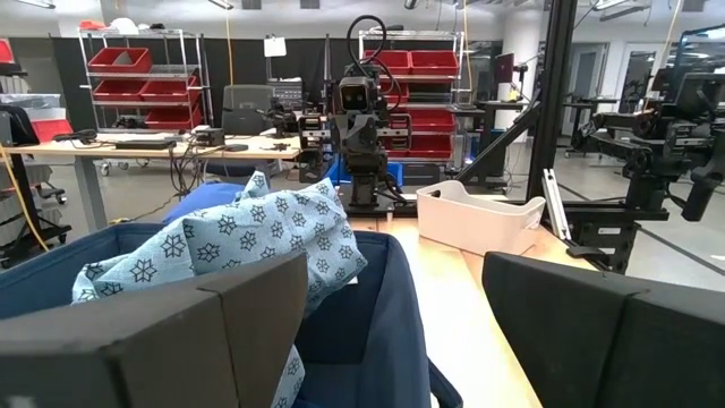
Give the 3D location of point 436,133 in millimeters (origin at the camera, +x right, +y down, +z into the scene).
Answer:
(712, -742, 3675)

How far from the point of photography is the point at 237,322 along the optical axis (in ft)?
0.201

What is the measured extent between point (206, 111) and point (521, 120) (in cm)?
423.4

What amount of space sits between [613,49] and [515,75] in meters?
1.713

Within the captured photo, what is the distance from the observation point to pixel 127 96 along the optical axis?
3861 mm

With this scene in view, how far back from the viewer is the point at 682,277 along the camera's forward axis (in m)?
2.159

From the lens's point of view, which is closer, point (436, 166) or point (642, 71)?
point (436, 166)

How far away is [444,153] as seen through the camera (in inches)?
148.15

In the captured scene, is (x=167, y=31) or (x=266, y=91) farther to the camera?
(x=167, y=31)

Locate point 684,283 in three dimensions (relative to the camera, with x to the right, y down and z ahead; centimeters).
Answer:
(183.7, 44.1, 208.7)

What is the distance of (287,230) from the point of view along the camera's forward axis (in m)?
0.175

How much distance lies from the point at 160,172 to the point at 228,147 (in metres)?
2.790

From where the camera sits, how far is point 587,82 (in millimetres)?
4572

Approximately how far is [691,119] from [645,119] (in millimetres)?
66

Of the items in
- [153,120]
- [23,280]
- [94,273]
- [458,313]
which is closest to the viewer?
[94,273]

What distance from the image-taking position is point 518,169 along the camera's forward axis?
373.4 cm

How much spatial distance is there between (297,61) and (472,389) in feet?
14.184

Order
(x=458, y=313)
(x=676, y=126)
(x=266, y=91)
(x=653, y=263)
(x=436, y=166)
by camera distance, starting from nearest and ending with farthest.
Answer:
(x=458, y=313) → (x=676, y=126) → (x=653, y=263) → (x=266, y=91) → (x=436, y=166)

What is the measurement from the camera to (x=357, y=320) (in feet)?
1.113

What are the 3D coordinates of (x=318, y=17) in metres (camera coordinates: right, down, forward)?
(-0.536, -2.176, 4.187)

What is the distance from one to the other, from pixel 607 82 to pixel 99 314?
18.423ft

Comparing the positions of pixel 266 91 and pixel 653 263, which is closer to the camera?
pixel 653 263

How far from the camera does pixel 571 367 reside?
68 millimetres
